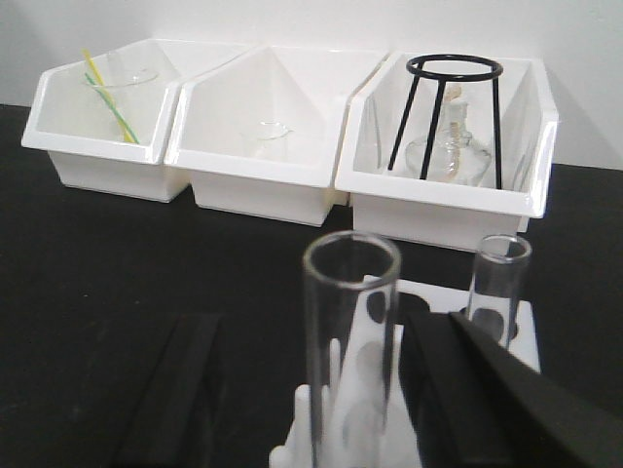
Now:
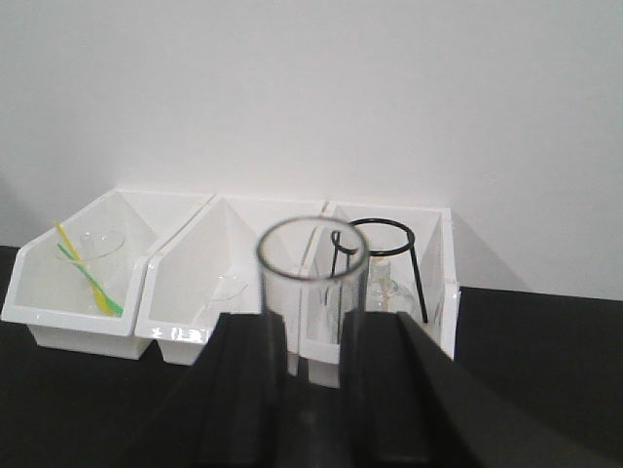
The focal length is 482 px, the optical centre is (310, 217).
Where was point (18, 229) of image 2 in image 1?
hidden
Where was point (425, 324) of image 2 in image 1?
[500, 189]
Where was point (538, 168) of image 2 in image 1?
out of view
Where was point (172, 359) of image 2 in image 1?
[206, 202]
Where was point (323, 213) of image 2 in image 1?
[384, 61]
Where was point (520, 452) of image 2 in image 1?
on the gripper
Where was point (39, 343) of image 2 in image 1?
[63, 182]
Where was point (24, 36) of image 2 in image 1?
out of view
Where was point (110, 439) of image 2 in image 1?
[132, 266]
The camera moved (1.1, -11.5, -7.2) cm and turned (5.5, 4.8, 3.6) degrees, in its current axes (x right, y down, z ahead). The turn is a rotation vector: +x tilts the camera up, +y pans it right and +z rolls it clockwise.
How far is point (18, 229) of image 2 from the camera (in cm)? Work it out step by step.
Same point in image 1: hidden, so can't triangulate
Depth by eye ≈ 76.8 cm
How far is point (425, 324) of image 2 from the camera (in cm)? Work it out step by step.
Same point in image 1: (500, 189)
Lens distortion: small
Without the rotation = (500, 189) rotated by (-5.5, -4.8, -3.6) degrees = (454, 225)
Shift in y = 225 - 324 = -99 px
Pixels from centre = 225 - 217 = 8 px
Depth = (focal length × move down - pixels from centre × move ahead) / shift = (482 × (-11.5) - 8 × (-7.2)) / (-99) = (-5543 - (-57.6)) / (-99) = -5485.4 / (-99) = 55.4 cm
